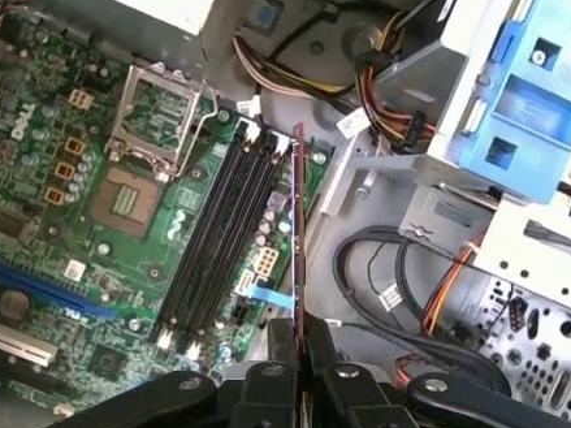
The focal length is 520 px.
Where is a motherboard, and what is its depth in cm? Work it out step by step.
Position in the image: (95, 255)
Edges: (42, 404), (166, 73)
Span in pixels = sqrt((166 - 42)**2 + (404 - 73)**2) = 353 px
Physical span ~ 24.5 cm
Distance from the camera = focal length * physical span / span in pixels = 520 * 24.5 / 353 = 36.1 cm
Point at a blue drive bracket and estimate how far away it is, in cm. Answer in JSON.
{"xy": [545, 66], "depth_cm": 20.9}
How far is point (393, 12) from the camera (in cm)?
34.9
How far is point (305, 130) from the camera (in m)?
0.364
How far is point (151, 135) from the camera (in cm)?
34.9
